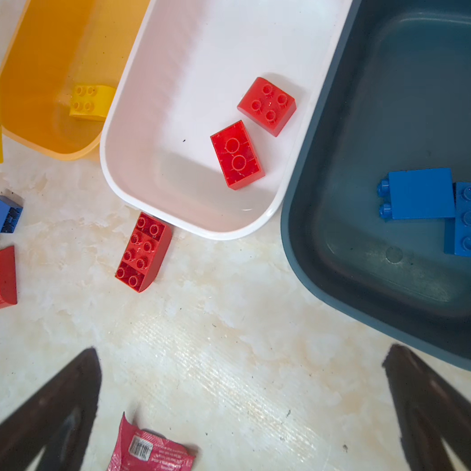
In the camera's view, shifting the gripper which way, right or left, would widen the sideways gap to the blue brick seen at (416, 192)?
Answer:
left
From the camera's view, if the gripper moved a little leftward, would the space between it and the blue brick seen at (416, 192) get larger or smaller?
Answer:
larger
